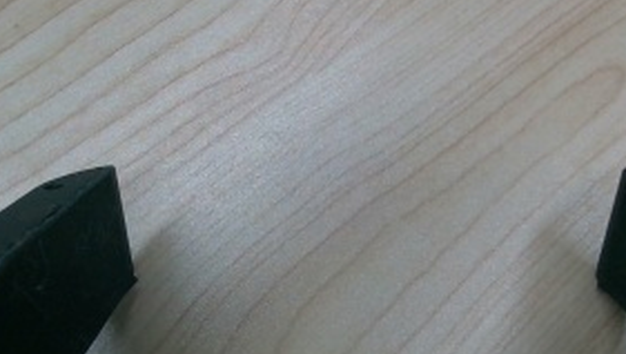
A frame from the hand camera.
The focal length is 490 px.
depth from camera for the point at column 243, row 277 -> 0.095 m
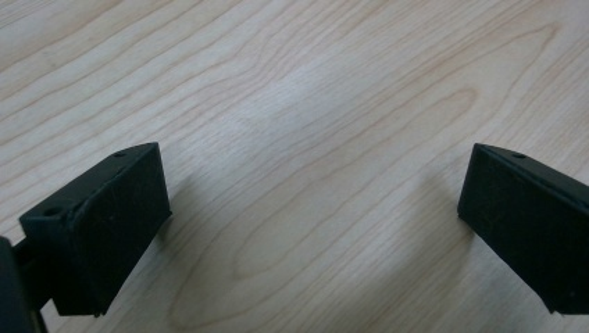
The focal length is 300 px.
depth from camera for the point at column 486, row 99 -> 0.109 m
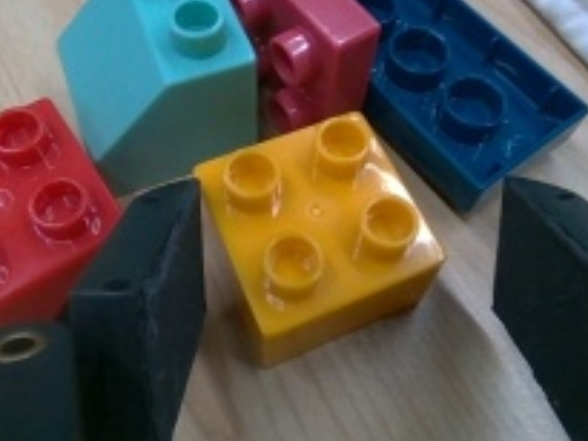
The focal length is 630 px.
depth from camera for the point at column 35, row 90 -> 0.133 m
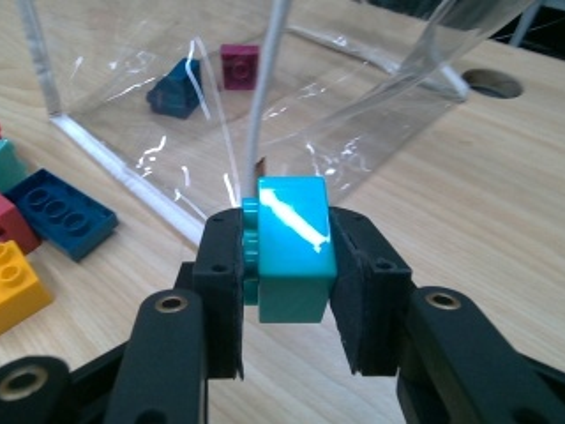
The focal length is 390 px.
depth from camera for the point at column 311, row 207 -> 0.104 m
